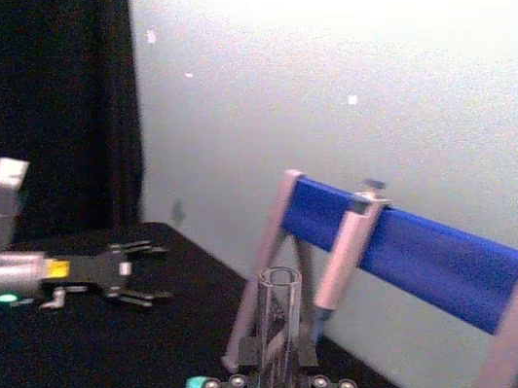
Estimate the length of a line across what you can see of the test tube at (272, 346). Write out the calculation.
Real span ~ 1.3 cm
Endpoints: (259, 346), (296, 346)
Apparent span = 296 - 259 = 37 px
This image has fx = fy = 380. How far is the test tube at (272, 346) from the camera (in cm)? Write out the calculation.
Distance from the camera = focal length * real span / apparent span = 380 * 1.3 / 37 = 13.4 cm
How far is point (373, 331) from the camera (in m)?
0.54
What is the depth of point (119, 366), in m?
0.51
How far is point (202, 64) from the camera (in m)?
0.76
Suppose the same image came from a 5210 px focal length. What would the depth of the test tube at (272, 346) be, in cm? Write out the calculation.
Distance from the camera = focal length * real span / apparent span = 5210 * 1.3 / 37 = 183.1 cm
